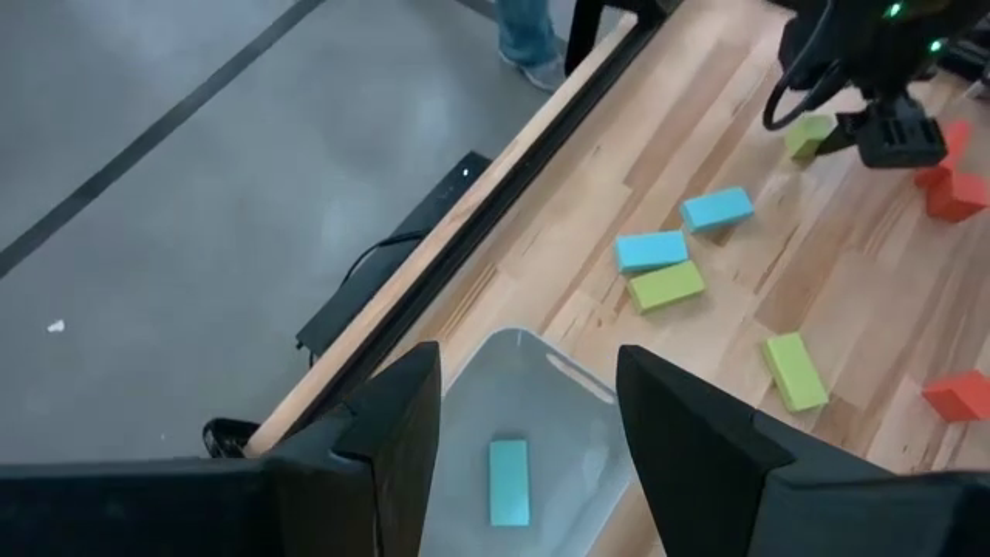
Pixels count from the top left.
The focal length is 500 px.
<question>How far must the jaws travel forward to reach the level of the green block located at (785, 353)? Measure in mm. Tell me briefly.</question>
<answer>About 278 millimetres along the axis.</answer>
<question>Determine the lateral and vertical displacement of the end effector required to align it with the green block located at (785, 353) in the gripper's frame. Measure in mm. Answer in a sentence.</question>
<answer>Shift 230 millimetres to the right and 143 millimetres down.</answer>
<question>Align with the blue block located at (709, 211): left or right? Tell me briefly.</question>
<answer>Right!</answer>
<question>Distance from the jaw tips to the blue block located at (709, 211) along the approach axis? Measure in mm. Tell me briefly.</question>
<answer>Around 366 millimetres forward.</answer>
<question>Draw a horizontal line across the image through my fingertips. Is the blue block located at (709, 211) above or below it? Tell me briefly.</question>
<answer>The blue block located at (709, 211) appears above the fingertips in the image.</answer>
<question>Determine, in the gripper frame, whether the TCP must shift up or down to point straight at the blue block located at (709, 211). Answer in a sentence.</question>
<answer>To aim directly at the blue block located at (709, 211), the end effector must shift, in its own frame, down.</answer>
